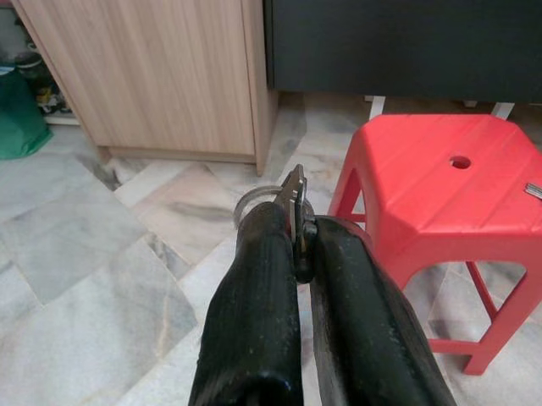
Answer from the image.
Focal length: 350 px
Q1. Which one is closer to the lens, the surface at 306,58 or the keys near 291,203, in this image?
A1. keys near 291,203

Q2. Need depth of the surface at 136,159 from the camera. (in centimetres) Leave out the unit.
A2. 119.6

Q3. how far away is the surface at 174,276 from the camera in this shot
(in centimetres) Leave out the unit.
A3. 88.1

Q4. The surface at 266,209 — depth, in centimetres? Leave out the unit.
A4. 8.9

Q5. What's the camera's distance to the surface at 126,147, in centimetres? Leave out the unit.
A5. 112.6

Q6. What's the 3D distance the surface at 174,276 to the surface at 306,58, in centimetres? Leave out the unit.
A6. 69.7

